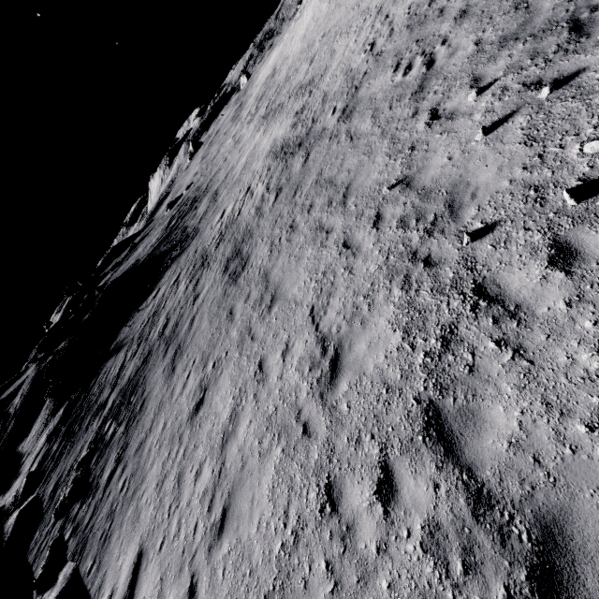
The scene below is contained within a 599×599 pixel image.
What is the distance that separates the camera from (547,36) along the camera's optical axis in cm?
636

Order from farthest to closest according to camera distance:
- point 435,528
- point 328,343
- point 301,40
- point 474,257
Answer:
point 301,40 > point 328,343 > point 474,257 > point 435,528

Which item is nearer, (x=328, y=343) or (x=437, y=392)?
(x=437, y=392)

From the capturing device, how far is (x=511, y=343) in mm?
4109

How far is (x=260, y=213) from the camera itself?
50.3ft

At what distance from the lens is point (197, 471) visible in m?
8.23

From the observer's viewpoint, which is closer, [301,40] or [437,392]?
[437,392]

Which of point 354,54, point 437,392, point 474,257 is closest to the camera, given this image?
point 437,392

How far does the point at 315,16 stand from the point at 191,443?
153 feet

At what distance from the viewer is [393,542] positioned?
3.99 metres

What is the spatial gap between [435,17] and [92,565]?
22.3 meters

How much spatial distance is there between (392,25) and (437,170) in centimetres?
1197

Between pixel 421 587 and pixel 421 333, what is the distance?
11.0ft

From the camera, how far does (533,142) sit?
5.40m

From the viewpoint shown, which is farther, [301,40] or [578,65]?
[301,40]

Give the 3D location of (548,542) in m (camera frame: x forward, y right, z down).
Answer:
(3.02, 2.51, 2.45)

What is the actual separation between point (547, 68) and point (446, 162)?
232cm

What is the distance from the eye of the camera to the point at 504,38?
7410 millimetres

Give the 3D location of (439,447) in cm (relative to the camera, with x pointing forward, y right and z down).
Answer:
(415, 194, 205)

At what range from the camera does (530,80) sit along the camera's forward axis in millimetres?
6148

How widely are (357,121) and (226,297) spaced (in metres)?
8.93

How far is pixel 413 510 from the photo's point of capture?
401cm

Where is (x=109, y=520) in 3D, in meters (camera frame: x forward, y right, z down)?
(10.50, -6.64, 7.76)
